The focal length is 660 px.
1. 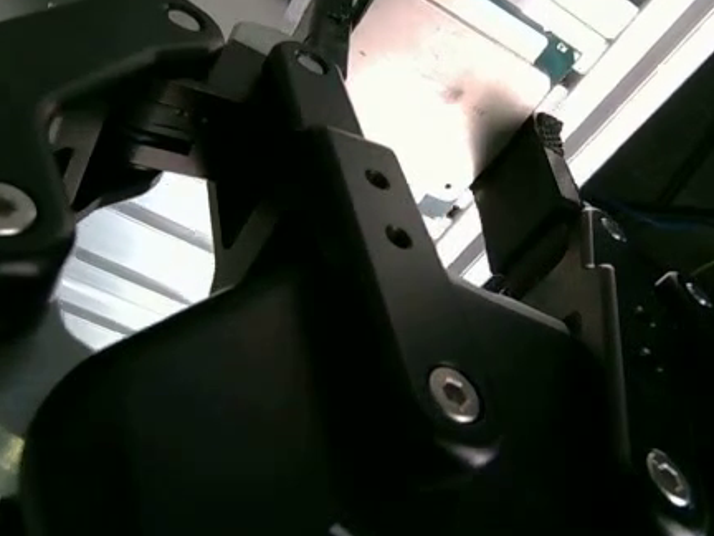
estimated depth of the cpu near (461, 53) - 13.9 centimeters.
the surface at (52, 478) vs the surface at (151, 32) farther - The surface at (151, 32).
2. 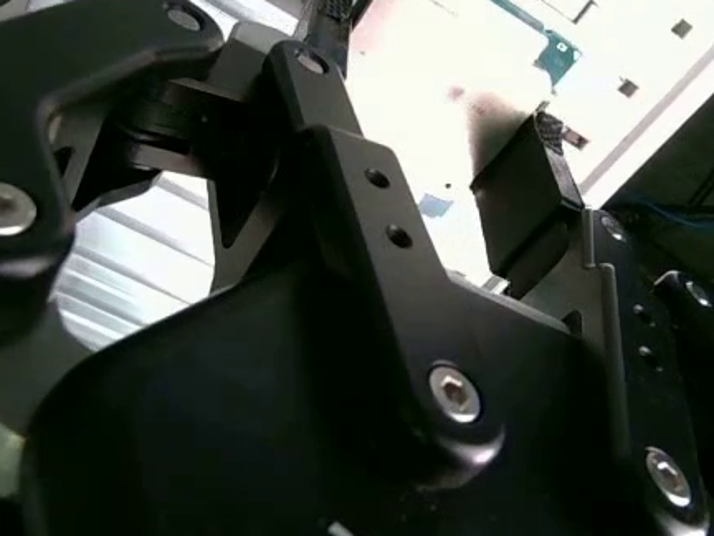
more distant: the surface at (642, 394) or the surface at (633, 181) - The surface at (633, 181).
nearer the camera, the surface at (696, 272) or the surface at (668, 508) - The surface at (668, 508).
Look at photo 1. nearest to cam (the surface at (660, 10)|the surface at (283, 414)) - The surface at (283, 414).
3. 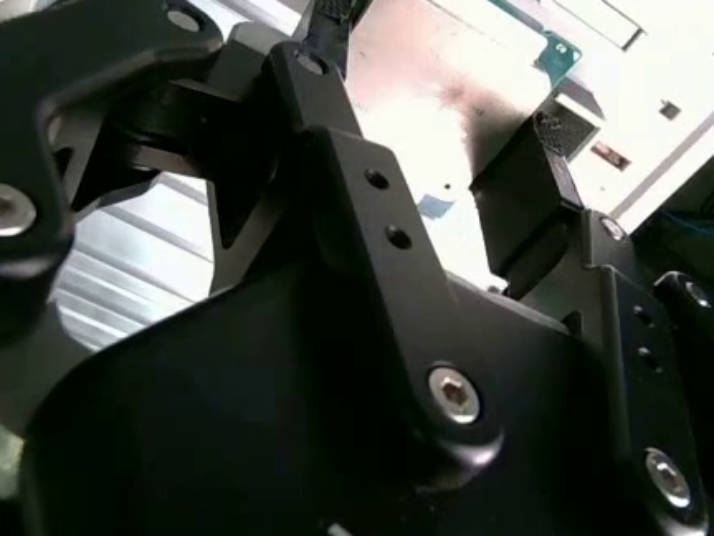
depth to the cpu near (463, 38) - 13.9 centimeters.
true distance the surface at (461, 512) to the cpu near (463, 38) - 10.3 centimeters.
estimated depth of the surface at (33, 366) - 6.7 centimeters.
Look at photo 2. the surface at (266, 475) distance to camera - 6.2 centimeters.
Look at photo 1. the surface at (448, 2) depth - 13.7 centimeters.
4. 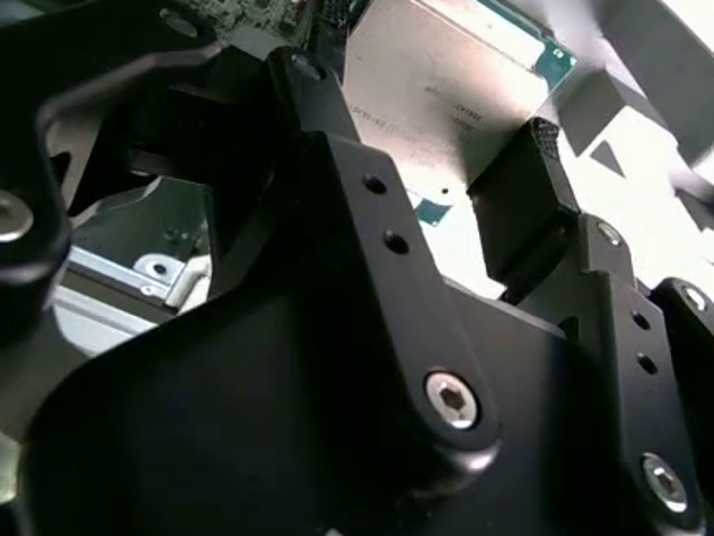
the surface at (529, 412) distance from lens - 8.5 centimeters.
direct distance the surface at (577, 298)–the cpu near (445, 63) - 6.0 centimeters.
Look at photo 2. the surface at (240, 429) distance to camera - 6.5 centimeters.
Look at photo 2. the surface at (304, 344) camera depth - 7.6 centimeters.
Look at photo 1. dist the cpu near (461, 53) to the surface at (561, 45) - 2.7 centimeters.
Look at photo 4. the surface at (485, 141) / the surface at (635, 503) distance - 9.6 centimeters.
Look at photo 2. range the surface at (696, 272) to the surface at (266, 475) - 154.6 centimeters.
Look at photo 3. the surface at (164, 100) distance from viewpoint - 10.5 centimeters.
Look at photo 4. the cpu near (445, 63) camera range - 13.9 centimeters.
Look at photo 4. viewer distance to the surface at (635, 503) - 7.3 centimeters.
